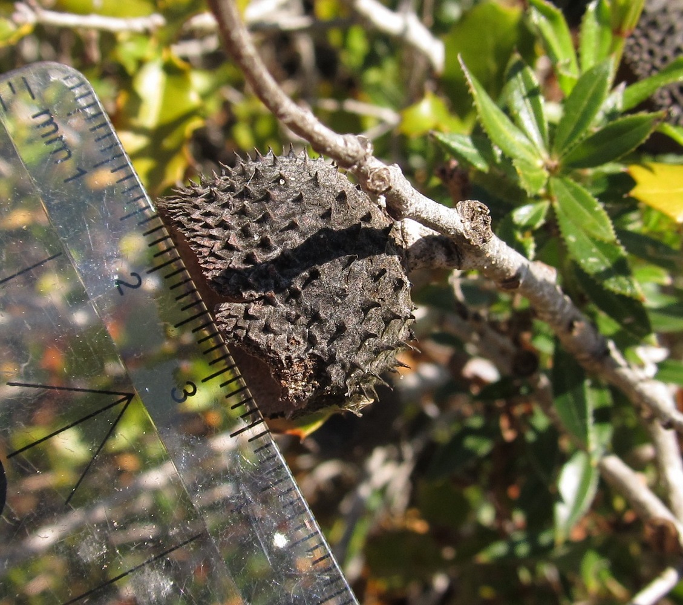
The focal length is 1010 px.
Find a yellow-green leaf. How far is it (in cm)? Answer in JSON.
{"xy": [160, 121], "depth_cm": 12.3}
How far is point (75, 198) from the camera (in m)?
0.096
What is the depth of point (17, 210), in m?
0.097
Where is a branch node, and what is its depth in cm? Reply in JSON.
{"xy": [475, 222], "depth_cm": 8.0}
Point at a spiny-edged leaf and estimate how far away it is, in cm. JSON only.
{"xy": [591, 238], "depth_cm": 9.5}
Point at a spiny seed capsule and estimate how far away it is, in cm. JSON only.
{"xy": [298, 277], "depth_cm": 8.2}
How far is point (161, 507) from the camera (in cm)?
9.2
